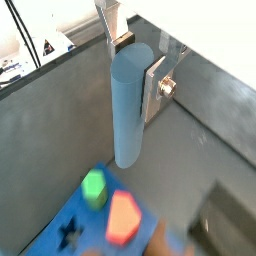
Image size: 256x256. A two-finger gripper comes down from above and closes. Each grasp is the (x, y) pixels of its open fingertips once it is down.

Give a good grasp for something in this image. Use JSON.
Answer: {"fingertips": [[104, 222], [144, 222]]}

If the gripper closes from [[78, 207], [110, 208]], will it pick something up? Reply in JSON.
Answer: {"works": false, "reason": "slips"}

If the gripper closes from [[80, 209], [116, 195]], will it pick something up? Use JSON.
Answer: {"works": false, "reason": "blocked"}

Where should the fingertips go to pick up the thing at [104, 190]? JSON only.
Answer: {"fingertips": [[81, 201], [111, 185]]}

